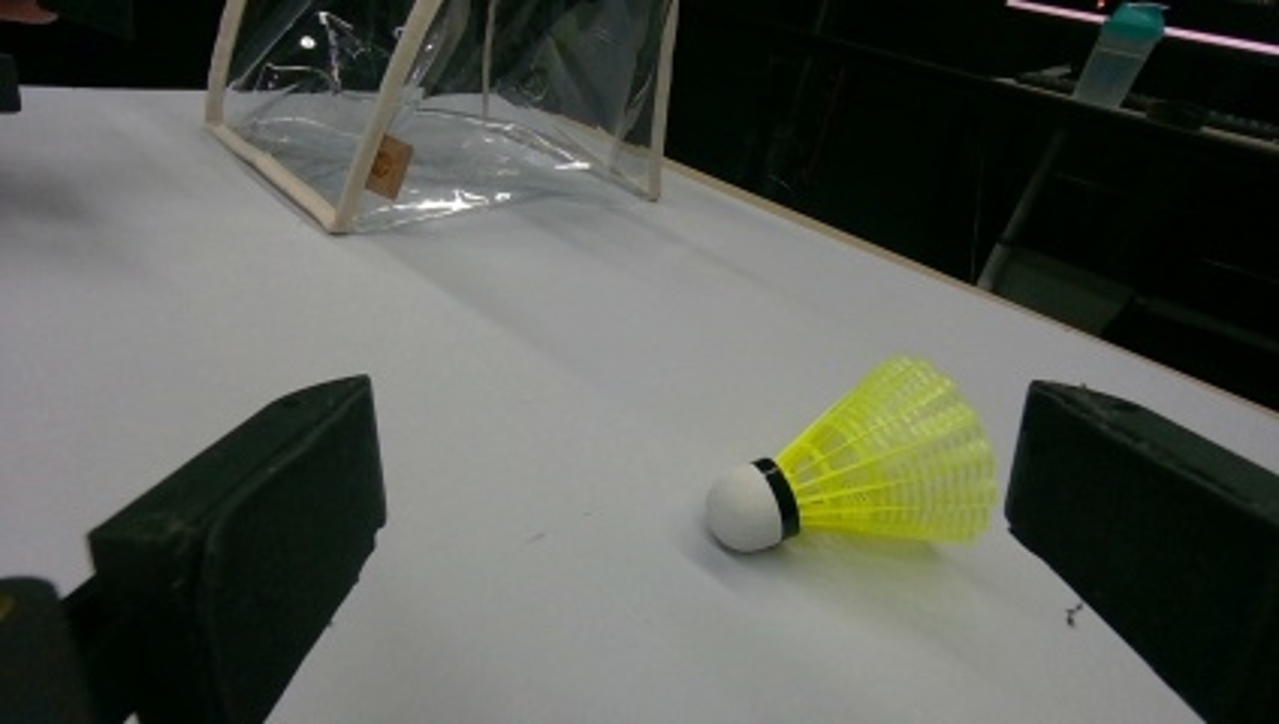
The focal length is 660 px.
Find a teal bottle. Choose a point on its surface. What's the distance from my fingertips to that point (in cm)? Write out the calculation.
Where the fingertips would meet: at (690, 399), depth: about 11.2 cm
Teal bottle: at (1126, 52), depth: about 93.6 cm
Forward = object depth - fingertip depth = 93.6 - 11.2 = 82.4 cm
Right of the fingertips: about 69.3 cm
Down from the fingertips: about -45.0 cm
Distance = sqrt(forward^2 + right^2 + down^2) = sqrt(82.4^2 + 69.3^2 + (-45.0)^2) = 116.7 cm
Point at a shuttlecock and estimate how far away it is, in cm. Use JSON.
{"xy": [867, 481], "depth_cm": 19.8}
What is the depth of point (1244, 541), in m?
0.062
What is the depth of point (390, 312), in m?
0.297
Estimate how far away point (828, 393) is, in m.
0.305
